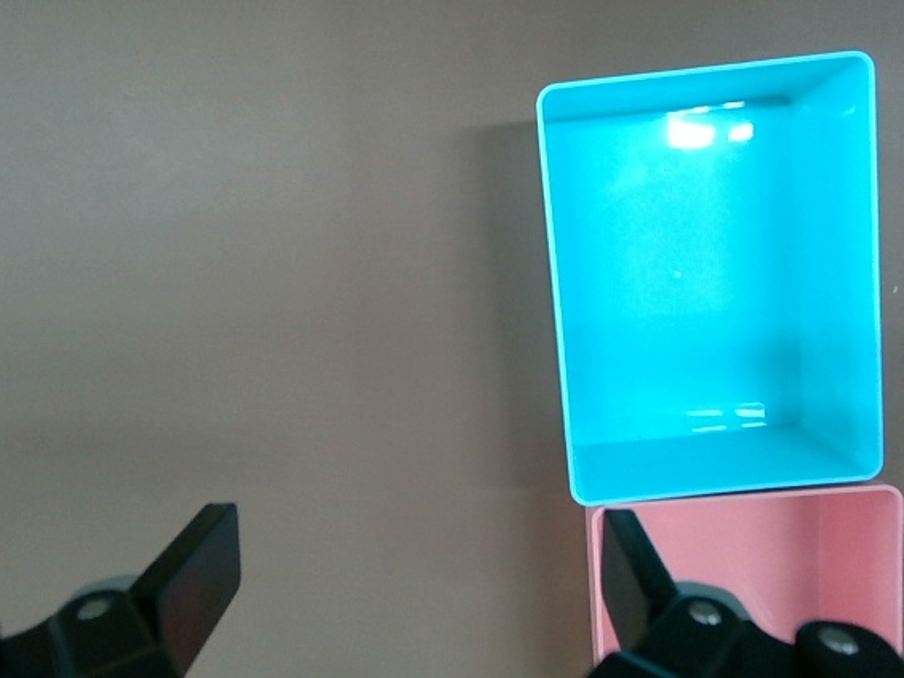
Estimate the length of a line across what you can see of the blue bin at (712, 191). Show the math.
Real span ≈ 24.9 cm
Edge pixels: (554, 293), (878, 264)
Apparent span = √((878 - 554)² + (293 - 264)²) = 325 px
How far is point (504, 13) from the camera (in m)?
0.535
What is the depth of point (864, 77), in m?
0.440
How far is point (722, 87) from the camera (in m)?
0.487
